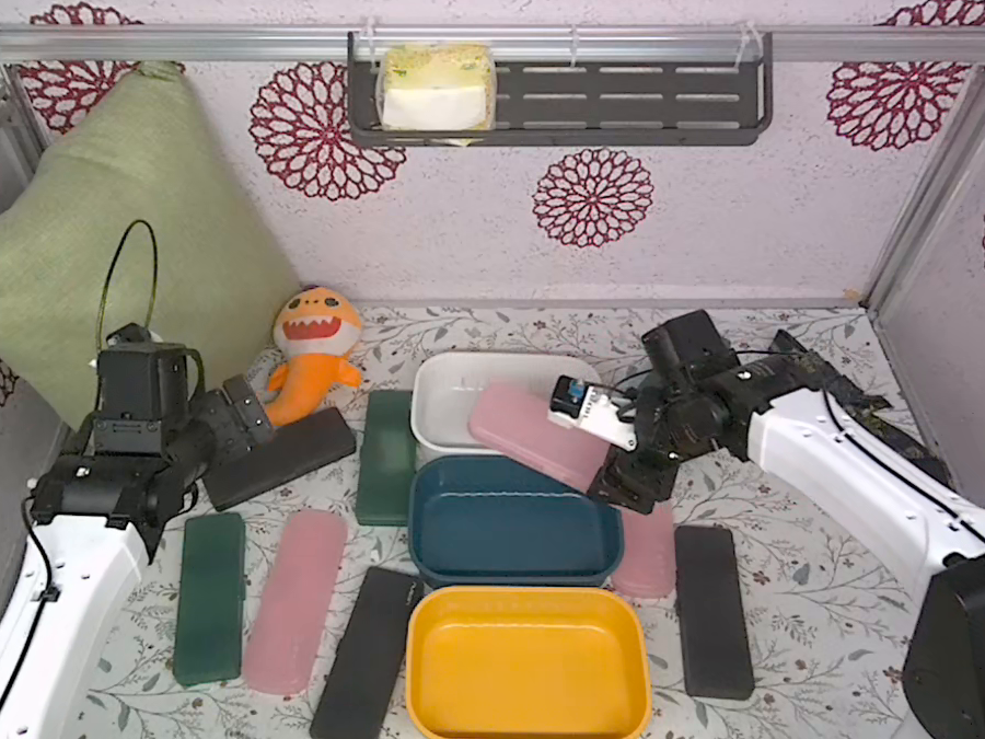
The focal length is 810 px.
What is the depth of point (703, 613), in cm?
91.4
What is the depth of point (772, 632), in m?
0.917
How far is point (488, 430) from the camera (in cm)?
87.2
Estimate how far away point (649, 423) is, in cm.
76.0
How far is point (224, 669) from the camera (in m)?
0.870
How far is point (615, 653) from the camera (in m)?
0.896
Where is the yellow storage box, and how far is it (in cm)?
(568, 665), 87.8 cm
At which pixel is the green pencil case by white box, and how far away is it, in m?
(389, 455), 1.055 m
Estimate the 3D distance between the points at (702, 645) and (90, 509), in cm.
64.7
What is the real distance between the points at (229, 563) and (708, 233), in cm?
80.9
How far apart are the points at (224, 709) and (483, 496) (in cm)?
38.0
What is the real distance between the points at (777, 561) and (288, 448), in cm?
62.5
